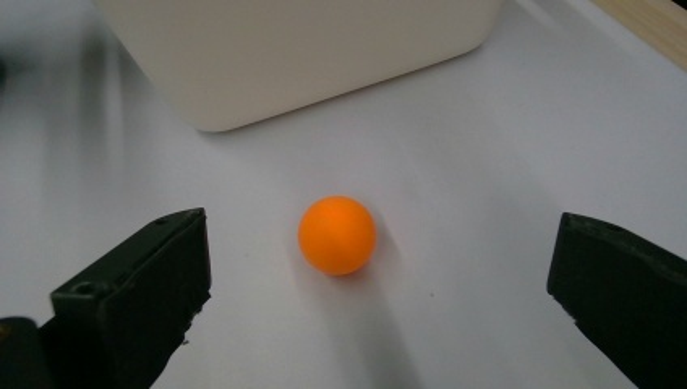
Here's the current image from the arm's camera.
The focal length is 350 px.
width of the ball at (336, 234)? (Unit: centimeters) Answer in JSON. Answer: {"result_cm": 3.8}
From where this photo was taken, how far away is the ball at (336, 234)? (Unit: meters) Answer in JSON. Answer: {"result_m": 0.167}
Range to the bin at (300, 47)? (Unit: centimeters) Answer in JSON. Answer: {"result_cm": 20.4}
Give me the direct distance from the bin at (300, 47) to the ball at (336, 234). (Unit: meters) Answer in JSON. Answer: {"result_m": 0.112}
